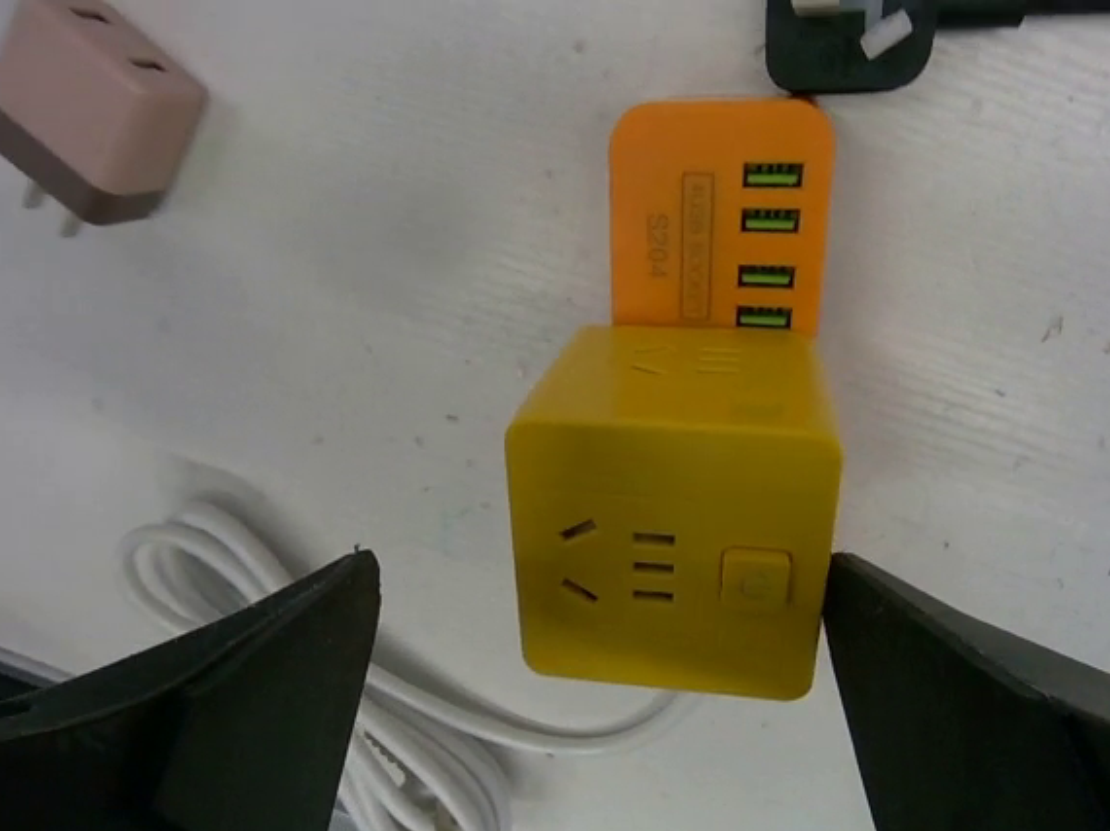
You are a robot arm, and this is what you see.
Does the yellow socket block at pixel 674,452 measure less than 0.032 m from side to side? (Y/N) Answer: N
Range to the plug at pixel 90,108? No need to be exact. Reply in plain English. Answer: In camera coordinates, the plug at pixel 90,108 has a depth of 0.19 m.
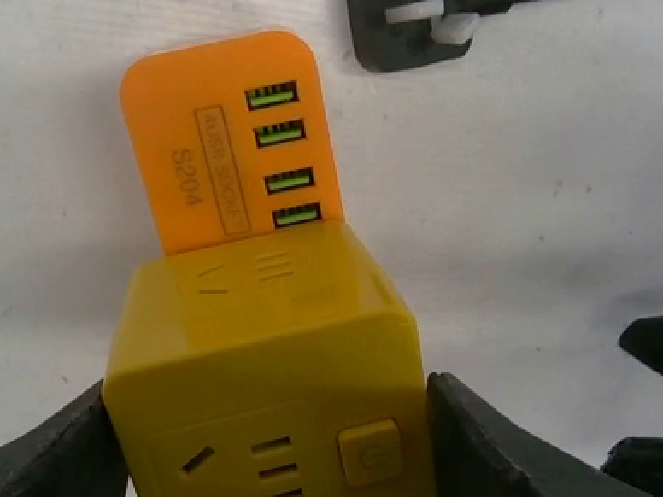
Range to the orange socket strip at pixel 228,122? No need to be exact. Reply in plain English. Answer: In camera coordinates, the orange socket strip at pixel 228,122 has a depth of 0.16 m.
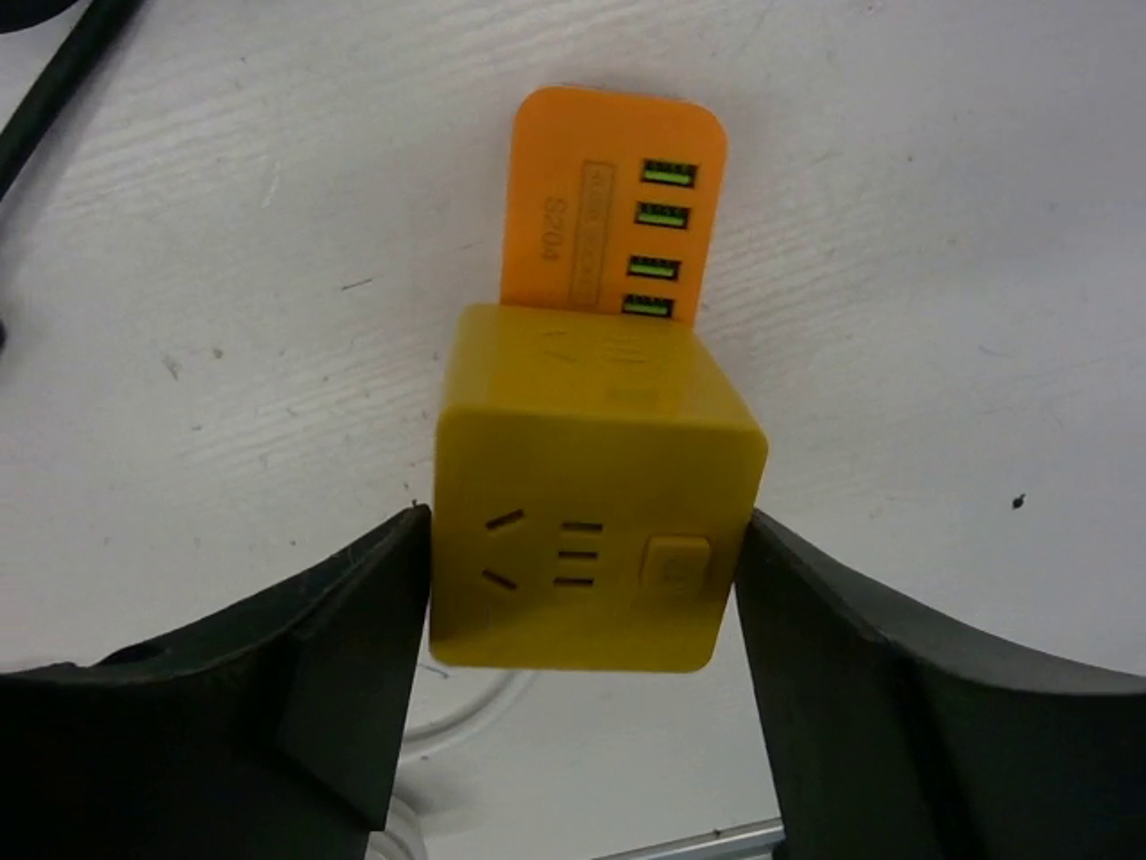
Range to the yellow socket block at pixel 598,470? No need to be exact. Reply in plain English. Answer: In camera coordinates, the yellow socket block at pixel 598,470 has a depth of 0.13 m.
